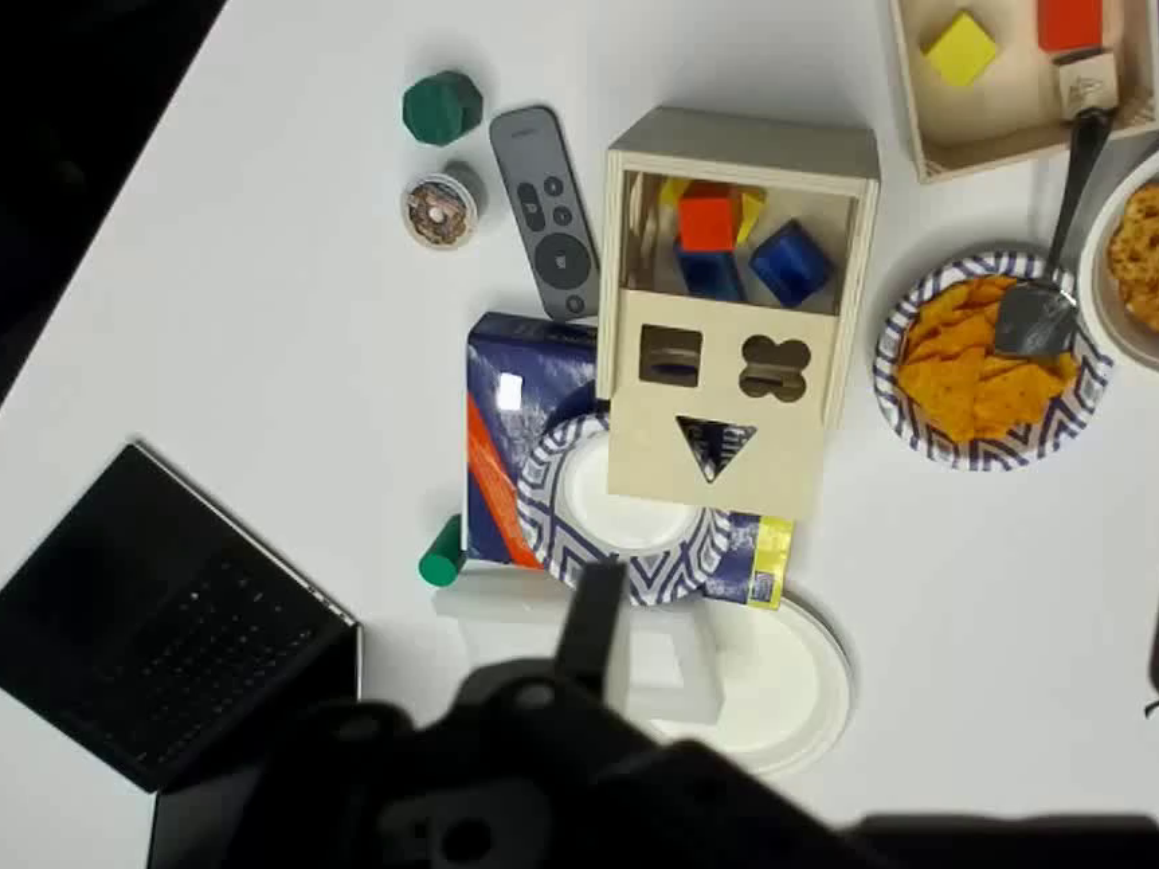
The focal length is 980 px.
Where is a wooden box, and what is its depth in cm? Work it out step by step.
Location: (685, 367)
Edge pixels: (601, 299), (857, 327)
Span in pixels = √((857 - 601)² + (327 - 299)²) = 258 px
Physical span ≈ 14.1 cm
Depth = focal length · physical span / span in pixels = 980 · 14.1 / 258 = 53.6 cm
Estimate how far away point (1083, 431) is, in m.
0.690
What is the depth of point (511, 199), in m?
0.658
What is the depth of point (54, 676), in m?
0.895
